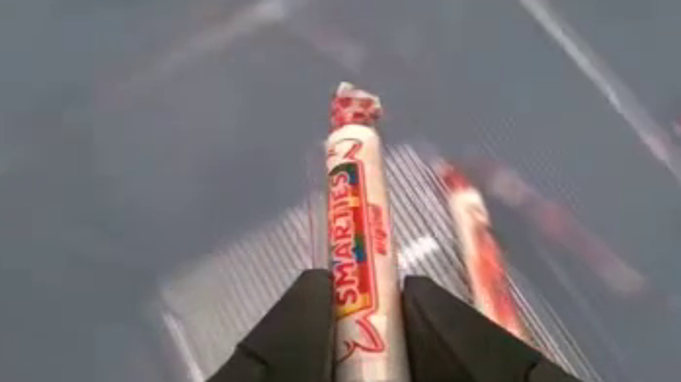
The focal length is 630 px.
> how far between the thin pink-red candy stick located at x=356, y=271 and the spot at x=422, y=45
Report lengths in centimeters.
I'd say 18.1 cm.
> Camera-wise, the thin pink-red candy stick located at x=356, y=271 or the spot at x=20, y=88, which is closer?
The thin pink-red candy stick located at x=356, y=271 is closest.
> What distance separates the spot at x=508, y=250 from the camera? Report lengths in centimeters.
It's 23.3 cm away.
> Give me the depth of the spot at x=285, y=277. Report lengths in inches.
Somewhere near 9.3 in.
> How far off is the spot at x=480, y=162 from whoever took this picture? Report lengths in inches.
Looks like 9.6 in.
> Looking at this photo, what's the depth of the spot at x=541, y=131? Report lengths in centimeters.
Around 24.7 cm.
